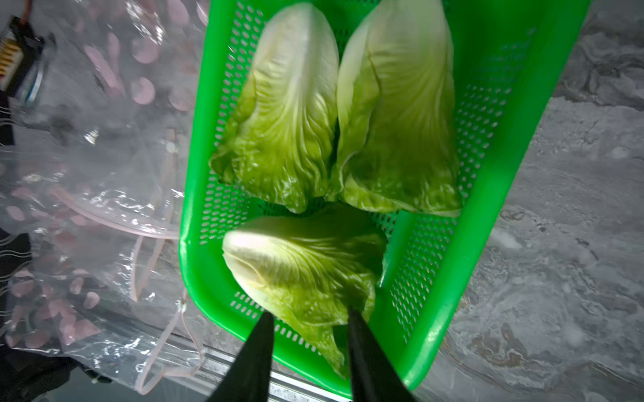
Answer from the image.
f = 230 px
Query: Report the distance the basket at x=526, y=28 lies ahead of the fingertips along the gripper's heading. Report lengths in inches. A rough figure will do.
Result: Roughly 5in.
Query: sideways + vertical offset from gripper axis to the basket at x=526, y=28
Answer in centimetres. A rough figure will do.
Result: 14cm right, then 12cm up.
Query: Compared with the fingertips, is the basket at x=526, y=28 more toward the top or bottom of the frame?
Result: Top.
